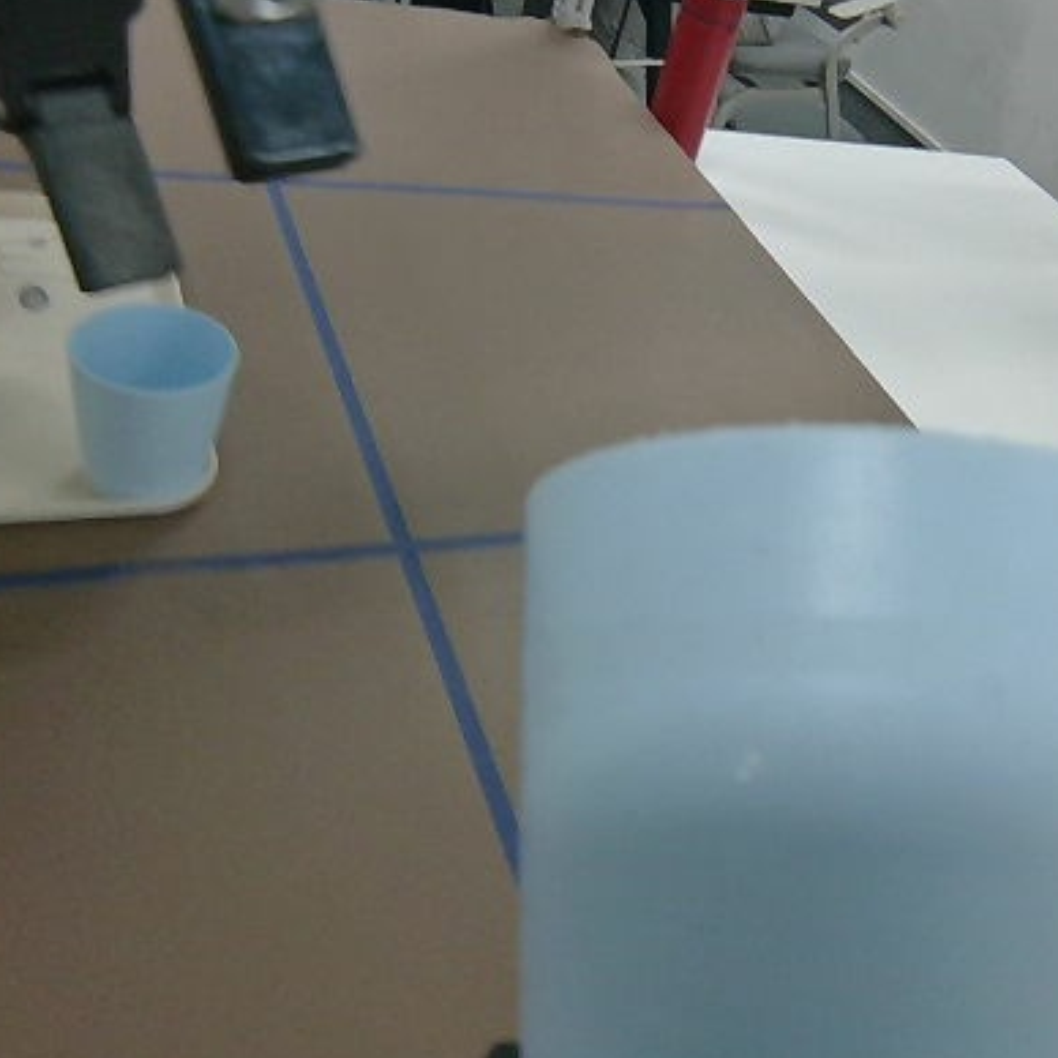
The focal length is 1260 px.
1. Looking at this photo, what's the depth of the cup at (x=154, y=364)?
The distance between the lens and the cup at (x=154, y=364) is 25.5 in.
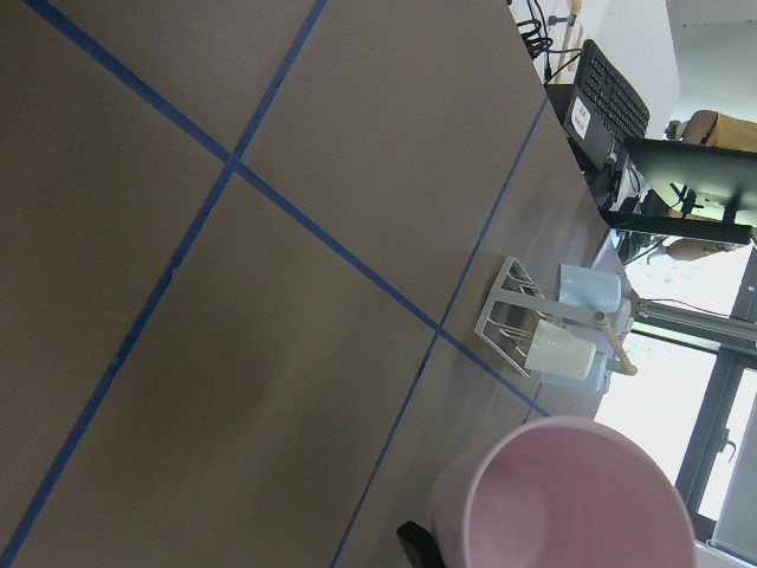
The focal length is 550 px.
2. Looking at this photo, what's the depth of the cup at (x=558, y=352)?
The distance between the lens and the cup at (x=558, y=352) is 30.0 in.
